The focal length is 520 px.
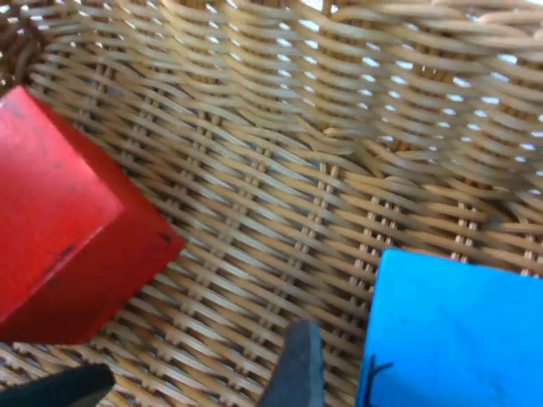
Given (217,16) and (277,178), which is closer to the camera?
(217,16)

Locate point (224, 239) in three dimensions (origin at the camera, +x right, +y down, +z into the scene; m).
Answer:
(-0.016, 0.007, 0.179)

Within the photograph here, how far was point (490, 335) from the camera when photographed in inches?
4.29

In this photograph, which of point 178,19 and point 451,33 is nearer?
point 451,33

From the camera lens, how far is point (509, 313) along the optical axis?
0.11 m

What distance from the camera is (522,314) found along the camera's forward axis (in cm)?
10.9

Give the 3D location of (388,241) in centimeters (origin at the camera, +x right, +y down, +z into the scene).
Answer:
(3.8, 0.7, 16.9)

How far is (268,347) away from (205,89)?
0.303 ft

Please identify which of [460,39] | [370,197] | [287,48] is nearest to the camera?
[460,39]

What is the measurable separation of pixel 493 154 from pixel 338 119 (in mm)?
48

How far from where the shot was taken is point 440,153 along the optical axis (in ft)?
0.53

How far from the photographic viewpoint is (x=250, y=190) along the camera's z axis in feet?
0.59

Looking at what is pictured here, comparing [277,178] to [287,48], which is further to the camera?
[277,178]

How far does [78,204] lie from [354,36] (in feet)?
0.28

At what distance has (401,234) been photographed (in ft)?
0.55

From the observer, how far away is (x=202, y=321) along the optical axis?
175mm

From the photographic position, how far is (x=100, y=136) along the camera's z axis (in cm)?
19.5

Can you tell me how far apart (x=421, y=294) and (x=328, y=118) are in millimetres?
75

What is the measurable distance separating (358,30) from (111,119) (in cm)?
10.3

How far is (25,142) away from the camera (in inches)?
5.50

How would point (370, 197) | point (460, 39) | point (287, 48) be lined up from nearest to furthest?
point (460, 39), point (287, 48), point (370, 197)

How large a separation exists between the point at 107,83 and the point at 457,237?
0.14 m

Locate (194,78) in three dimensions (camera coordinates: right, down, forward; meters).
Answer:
(-0.027, -0.050, 0.186)
